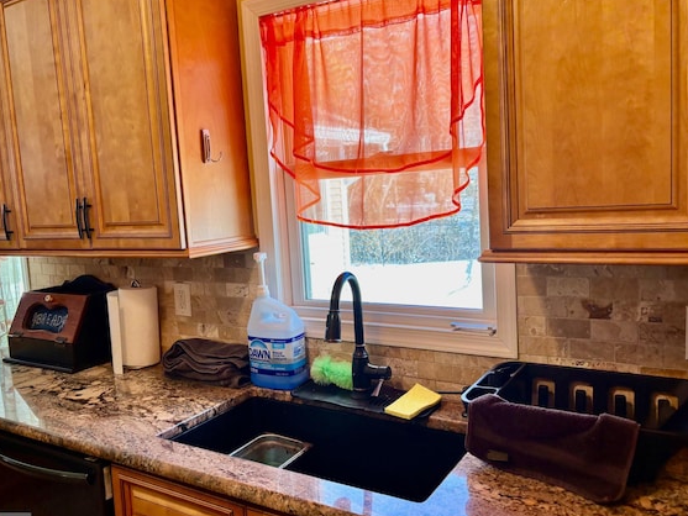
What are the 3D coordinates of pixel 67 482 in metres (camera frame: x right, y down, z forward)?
(-0.71, 0.57, 1.47)

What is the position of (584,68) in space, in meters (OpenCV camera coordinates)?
(0.44, -0.34, 1.05)

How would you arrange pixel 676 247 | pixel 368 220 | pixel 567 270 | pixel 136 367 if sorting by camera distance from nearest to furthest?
pixel 676 247 → pixel 567 270 → pixel 368 220 → pixel 136 367

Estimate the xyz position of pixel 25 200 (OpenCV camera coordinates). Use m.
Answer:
(-1.10, -0.20, 1.96)

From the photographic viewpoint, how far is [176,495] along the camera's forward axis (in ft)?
4.36

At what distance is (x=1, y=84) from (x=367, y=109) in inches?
50.2

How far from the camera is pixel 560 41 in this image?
106 centimetres

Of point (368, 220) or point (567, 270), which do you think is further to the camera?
point (368, 220)

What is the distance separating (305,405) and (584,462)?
0.85 meters

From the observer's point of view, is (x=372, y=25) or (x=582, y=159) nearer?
(x=582, y=159)

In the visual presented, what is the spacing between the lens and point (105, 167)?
174 cm

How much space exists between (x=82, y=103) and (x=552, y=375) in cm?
156

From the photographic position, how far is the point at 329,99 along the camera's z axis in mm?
1696

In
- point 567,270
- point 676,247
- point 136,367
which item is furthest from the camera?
point 136,367

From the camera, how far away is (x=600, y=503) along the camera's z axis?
1.04 meters

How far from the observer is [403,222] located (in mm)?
1635

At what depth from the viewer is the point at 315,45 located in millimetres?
1698

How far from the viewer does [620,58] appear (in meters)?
1.02

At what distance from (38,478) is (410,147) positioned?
1355 mm

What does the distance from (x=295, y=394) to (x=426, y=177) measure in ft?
2.42

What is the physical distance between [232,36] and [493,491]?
149cm

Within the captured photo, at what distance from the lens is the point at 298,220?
73.1 inches

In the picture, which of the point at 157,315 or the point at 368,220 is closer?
the point at 368,220
